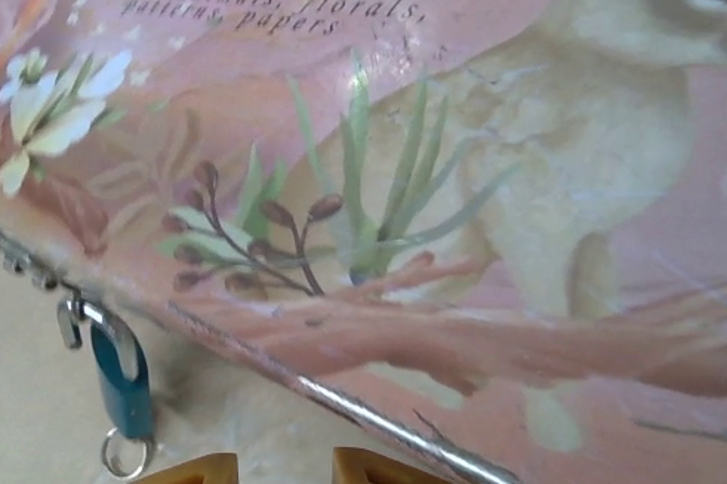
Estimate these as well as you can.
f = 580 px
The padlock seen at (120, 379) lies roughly 7 centimeters from the fingertips.
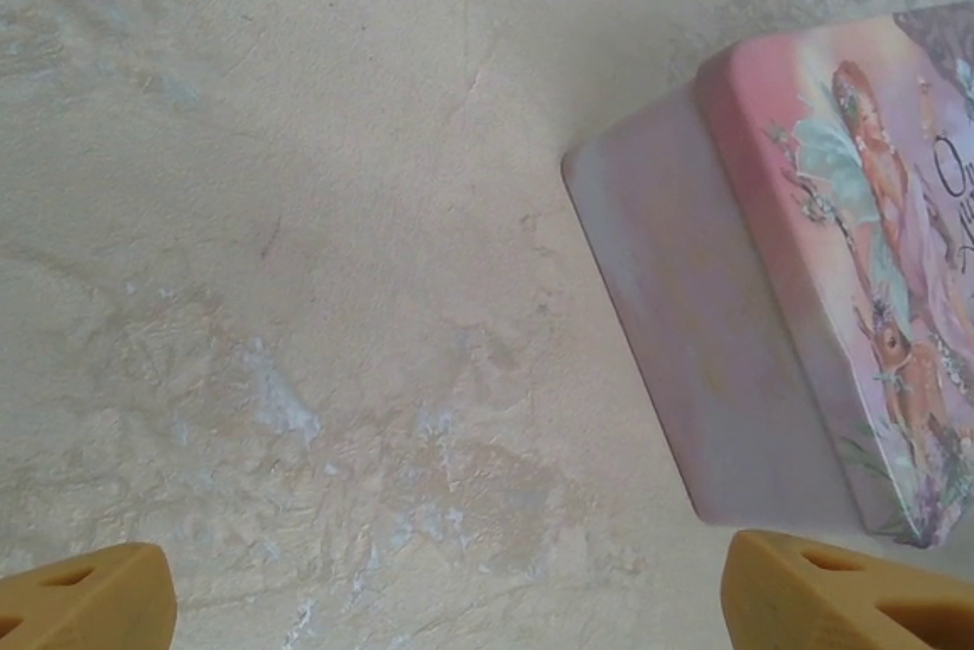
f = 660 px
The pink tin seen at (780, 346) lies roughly 18 centimeters from the fingertips.
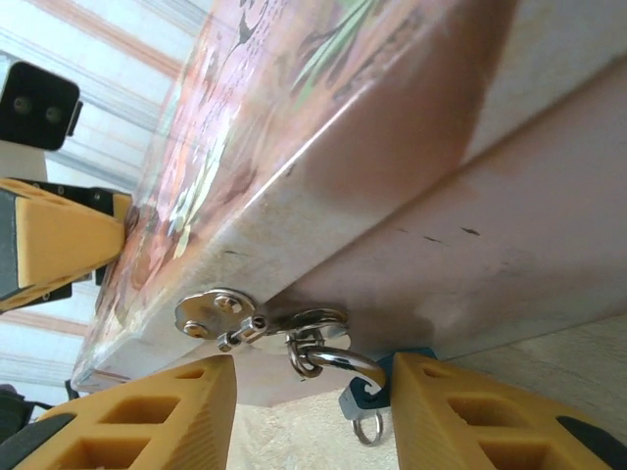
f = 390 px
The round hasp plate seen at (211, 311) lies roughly 3 centimeters from the fingertips.
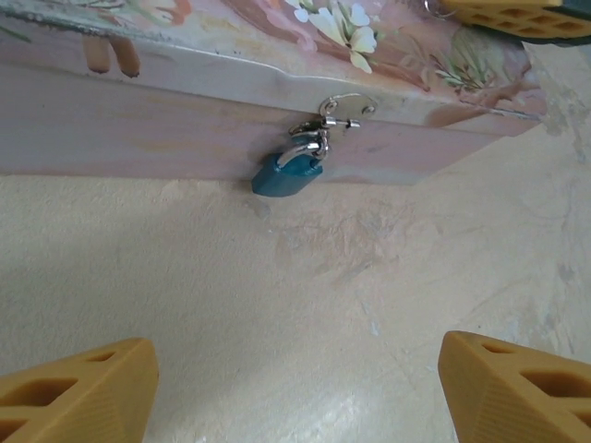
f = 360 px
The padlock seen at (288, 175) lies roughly 8 centimeters from the fingertips.
